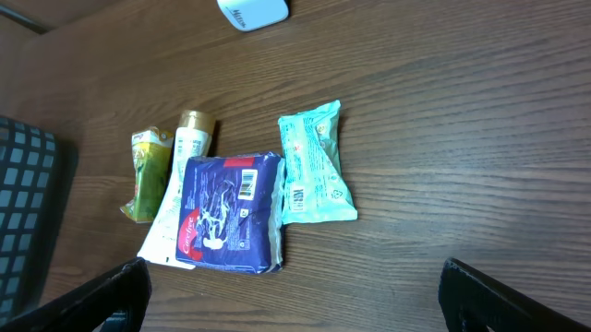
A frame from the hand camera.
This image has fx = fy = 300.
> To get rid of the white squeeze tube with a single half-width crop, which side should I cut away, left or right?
left
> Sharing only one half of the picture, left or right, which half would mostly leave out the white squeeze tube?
right
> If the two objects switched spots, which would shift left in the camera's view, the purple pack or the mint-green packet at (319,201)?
the mint-green packet
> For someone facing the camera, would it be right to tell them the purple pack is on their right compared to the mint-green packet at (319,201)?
yes
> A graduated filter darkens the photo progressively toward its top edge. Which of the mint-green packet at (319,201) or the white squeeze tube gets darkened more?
the white squeeze tube
